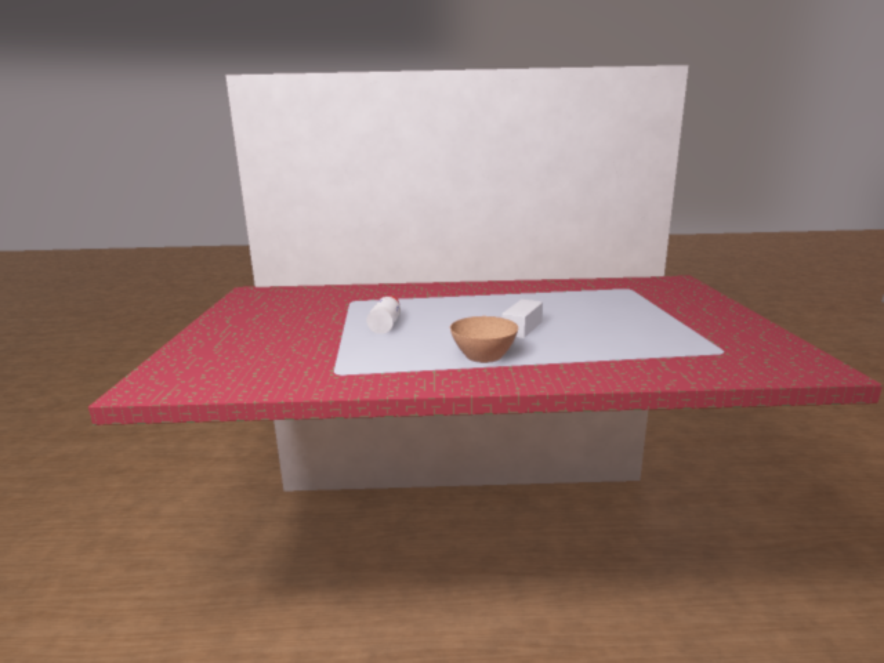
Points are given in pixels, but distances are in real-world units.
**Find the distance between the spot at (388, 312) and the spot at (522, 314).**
Approximately 0.23 meters

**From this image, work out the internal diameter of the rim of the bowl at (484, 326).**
Approximately 0.10 meters

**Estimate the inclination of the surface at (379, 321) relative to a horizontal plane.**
Approximately 90 degrees

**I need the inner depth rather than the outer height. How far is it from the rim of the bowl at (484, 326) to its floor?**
Approximately 0.04 meters

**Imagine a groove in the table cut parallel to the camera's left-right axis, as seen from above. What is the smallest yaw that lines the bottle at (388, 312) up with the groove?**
Approximately 83 degrees

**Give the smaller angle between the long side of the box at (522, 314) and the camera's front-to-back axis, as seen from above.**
Approximately 29 degrees

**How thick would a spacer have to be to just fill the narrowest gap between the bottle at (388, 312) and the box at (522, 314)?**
Approximately 0.19 meters

